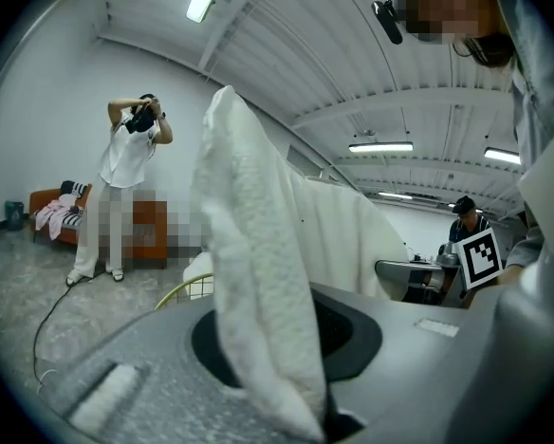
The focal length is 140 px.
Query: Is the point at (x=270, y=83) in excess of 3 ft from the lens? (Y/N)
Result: Y
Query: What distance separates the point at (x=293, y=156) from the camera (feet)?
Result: I'd say 10 ft.
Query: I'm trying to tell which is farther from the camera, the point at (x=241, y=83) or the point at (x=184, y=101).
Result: My answer is the point at (x=241, y=83).
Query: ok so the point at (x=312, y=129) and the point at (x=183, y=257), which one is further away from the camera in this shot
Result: The point at (x=312, y=129) is more distant.
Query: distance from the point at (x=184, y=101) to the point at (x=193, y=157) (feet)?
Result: Around 3 ft.
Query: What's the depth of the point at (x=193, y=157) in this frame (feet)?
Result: It's roughly 6 ft from the lens.
